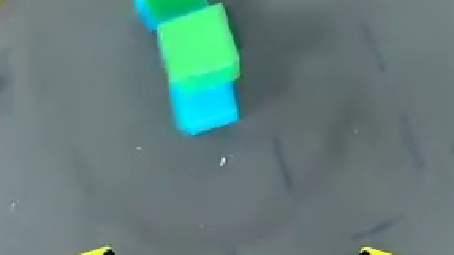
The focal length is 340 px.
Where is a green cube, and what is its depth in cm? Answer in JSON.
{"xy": [195, 40], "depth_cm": 14.4}
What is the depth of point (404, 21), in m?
0.208
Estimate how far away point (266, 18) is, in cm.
20.8
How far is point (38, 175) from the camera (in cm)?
19.5
